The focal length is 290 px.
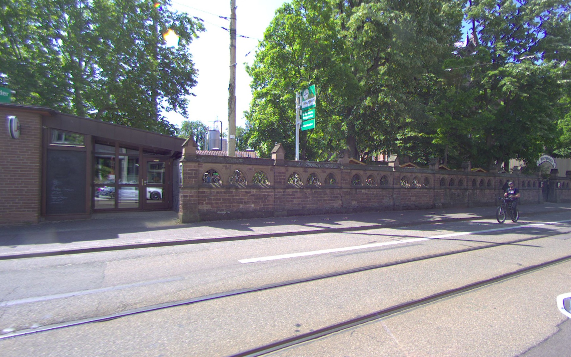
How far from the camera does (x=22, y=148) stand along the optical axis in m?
8.69

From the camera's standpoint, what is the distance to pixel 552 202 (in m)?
23.0

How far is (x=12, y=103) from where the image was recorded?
8316 millimetres

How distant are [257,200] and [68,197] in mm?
6230

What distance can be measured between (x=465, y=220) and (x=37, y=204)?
1583cm

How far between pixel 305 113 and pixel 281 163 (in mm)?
2398

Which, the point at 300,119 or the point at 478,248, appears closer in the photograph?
the point at 478,248

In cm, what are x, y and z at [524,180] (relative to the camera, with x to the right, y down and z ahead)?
(1918, 0, 2373)

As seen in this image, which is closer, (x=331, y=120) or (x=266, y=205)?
(x=266, y=205)

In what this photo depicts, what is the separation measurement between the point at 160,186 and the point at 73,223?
407 cm

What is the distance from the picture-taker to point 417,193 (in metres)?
16.5

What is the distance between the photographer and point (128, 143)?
37.5 feet

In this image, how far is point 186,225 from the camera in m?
9.18

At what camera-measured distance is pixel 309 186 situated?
1267cm

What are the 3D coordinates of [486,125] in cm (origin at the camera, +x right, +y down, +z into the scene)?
(1666, -445, 2447)

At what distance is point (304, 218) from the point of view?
36.7 feet

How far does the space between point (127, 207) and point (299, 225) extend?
6.83 meters

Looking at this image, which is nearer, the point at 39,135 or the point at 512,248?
the point at 512,248

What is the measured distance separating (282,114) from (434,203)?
10.2 metres

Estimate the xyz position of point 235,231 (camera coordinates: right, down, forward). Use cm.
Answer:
(-153, 143, 868)

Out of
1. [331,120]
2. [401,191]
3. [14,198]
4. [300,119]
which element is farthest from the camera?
[331,120]

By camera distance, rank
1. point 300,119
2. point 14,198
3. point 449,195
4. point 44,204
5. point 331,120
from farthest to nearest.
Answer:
1. point 449,195
2. point 331,120
3. point 300,119
4. point 44,204
5. point 14,198

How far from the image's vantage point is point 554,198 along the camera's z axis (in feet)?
85.4
